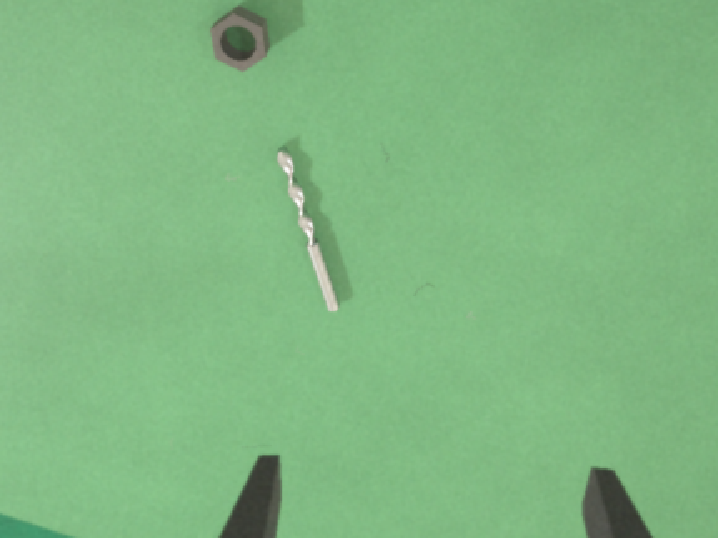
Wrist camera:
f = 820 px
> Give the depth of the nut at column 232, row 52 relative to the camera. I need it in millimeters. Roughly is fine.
205 mm
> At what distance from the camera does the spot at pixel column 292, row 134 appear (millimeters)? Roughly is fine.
220 mm
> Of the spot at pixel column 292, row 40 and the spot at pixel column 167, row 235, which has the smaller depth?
the spot at pixel column 292, row 40
